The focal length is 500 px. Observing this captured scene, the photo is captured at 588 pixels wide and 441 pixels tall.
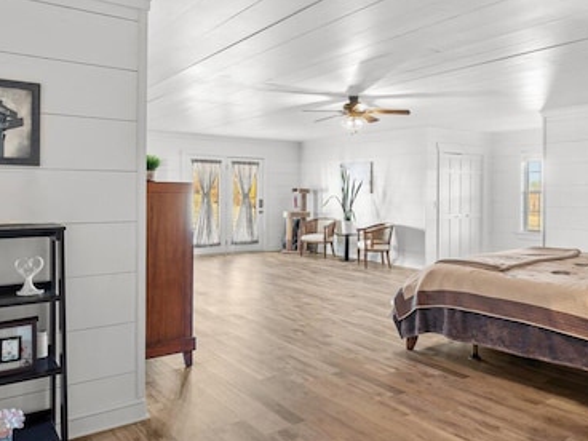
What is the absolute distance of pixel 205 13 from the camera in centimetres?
305

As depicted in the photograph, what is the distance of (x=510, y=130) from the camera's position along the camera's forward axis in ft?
28.0

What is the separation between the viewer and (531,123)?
7.69 meters

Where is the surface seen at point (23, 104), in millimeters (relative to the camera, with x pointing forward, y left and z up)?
(2492, 1349, 580)

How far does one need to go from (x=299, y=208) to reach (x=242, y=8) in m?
7.83

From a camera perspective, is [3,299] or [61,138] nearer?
[3,299]

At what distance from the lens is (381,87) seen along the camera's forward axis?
5.13m

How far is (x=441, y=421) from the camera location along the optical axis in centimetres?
281

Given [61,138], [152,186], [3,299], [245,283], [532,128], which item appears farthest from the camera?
[532,128]

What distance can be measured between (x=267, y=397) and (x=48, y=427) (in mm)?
1232

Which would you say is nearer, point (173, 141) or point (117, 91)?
point (117, 91)

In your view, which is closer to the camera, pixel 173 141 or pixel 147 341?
pixel 147 341

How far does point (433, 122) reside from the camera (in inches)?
300

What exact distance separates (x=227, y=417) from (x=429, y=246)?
19.7ft

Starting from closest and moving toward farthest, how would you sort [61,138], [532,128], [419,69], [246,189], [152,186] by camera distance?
[61,138] < [152,186] < [419,69] < [532,128] < [246,189]

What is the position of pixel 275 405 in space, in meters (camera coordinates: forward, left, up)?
(3.04, 0.11, -1.11)

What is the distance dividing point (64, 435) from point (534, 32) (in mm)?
3596

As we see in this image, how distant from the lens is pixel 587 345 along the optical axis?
3.01m

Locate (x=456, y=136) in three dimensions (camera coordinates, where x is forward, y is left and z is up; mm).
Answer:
(8522, -2813, 1457)

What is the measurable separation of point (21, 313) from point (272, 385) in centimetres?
158

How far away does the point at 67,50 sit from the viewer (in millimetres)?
2600

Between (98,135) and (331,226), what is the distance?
703 cm

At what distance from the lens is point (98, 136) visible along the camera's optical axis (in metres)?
2.71
